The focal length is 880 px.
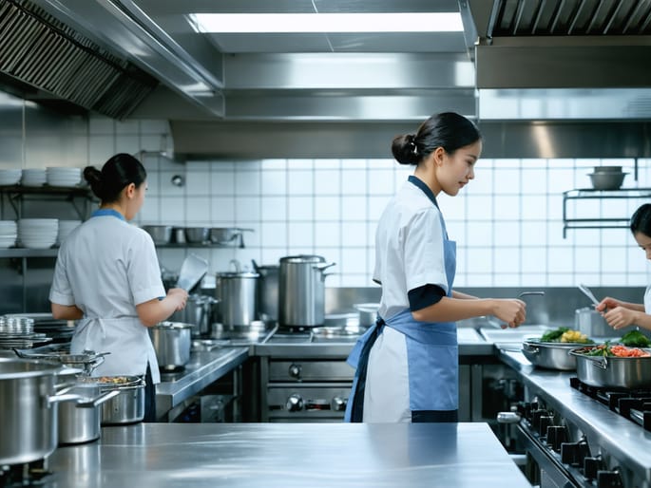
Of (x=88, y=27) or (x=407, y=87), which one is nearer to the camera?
(x=88, y=27)

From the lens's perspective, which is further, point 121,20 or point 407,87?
point 407,87

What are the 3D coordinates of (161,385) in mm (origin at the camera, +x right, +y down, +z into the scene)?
(-563, 487, 3012)

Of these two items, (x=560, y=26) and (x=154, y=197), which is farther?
(x=154, y=197)

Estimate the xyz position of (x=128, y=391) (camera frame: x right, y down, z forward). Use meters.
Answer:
(-0.47, 0.35, 2.10)

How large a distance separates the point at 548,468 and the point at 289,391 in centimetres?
167

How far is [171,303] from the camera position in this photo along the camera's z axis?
286 cm

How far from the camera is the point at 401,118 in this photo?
4.43 m

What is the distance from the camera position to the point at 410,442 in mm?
1922

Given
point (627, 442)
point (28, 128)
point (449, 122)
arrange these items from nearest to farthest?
point (627, 442)
point (449, 122)
point (28, 128)

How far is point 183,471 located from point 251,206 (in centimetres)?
322

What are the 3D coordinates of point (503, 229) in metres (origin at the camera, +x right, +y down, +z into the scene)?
(0.96, -0.08, 4.77)

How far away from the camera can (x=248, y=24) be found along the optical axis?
372cm

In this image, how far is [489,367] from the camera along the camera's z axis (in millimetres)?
4012

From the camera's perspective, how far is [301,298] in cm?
444

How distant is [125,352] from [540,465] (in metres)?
1.38

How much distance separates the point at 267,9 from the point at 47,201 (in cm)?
187

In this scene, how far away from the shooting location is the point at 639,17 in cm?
283

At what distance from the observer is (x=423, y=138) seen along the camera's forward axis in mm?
2660

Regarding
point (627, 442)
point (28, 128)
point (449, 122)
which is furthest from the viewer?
point (28, 128)

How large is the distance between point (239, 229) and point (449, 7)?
1908mm

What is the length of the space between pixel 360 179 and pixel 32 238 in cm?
192

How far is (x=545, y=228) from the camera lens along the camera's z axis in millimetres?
4749
